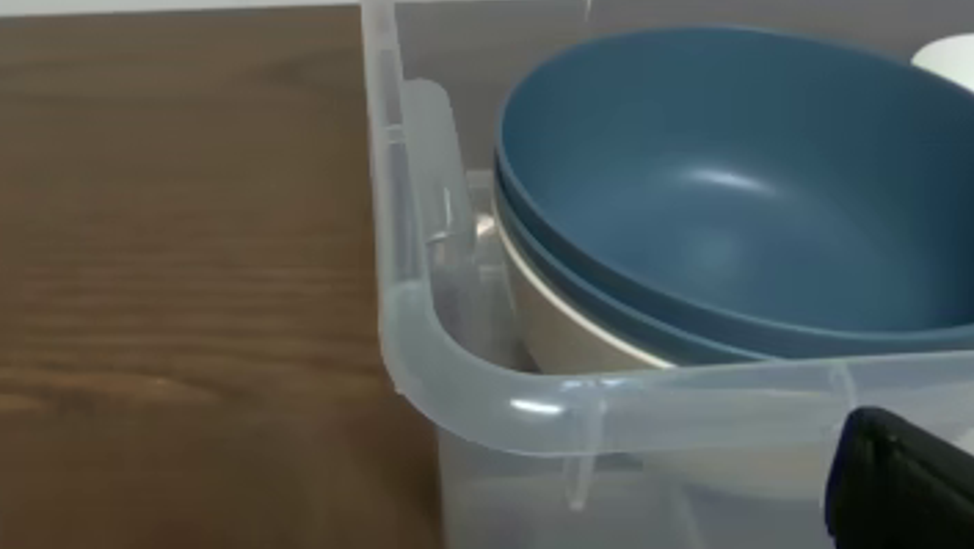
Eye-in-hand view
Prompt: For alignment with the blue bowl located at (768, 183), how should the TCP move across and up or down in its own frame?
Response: right: 5.7 inches, then down: 3.5 inches

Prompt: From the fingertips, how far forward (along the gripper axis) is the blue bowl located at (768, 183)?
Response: 9.0 inches

